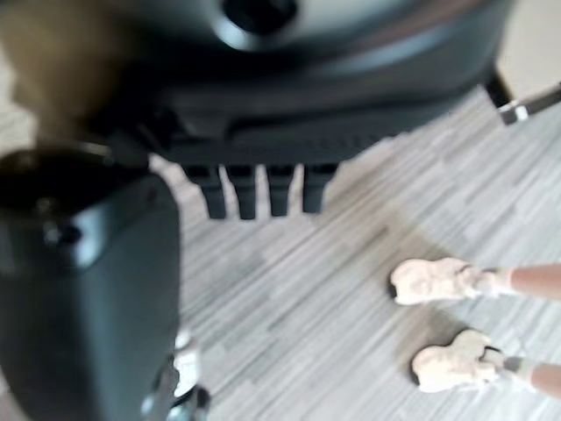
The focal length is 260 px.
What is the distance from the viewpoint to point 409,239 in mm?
759

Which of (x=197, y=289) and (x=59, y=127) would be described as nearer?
(x=59, y=127)

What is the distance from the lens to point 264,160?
7.4 cm

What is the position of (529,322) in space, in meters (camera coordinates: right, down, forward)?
(0.817, 0.333, 0.864)

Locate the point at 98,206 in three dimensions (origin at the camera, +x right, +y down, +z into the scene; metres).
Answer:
(-0.052, -0.004, 0.077)

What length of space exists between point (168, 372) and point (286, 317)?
1.625 feet

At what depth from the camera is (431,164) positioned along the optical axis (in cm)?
81.1

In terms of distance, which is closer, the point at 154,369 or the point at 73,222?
the point at 73,222

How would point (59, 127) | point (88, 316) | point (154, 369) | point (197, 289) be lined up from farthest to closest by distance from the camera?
point (197, 289) > point (154, 369) > point (88, 316) > point (59, 127)

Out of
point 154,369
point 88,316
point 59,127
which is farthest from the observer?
point 154,369

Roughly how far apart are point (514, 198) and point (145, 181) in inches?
45.77

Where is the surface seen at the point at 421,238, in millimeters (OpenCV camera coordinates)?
(410, 52, 771)

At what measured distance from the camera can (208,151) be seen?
0.070 metres

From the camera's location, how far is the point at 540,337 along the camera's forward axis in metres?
0.872

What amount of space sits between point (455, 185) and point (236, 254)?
710 millimetres

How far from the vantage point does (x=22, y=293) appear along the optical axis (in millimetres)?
78

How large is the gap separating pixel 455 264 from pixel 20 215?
902mm

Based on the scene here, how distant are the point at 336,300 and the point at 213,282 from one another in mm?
307

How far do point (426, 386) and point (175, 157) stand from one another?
0.886 m

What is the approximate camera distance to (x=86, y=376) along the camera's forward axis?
93 millimetres

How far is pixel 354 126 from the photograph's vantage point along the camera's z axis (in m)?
0.065

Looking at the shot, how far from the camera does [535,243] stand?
2.969 feet
